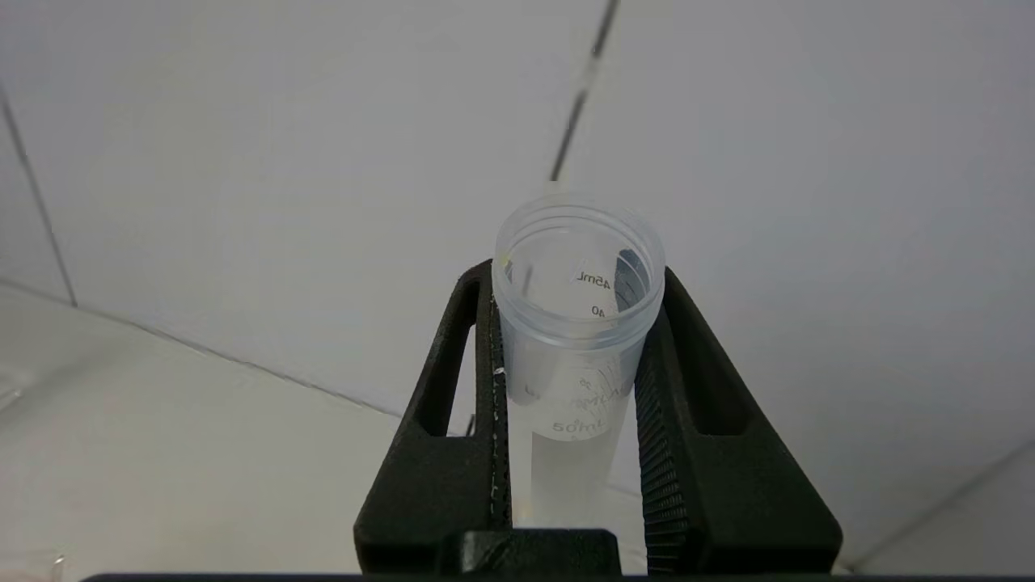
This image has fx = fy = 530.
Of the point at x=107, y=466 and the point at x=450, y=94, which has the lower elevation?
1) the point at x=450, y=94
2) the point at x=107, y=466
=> 2) the point at x=107, y=466
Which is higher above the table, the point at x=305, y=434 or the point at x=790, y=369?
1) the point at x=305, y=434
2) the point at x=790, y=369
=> 2) the point at x=790, y=369
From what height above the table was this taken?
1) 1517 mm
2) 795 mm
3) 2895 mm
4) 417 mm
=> 4) 417 mm
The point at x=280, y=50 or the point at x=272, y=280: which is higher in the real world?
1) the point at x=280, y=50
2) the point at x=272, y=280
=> 1) the point at x=280, y=50
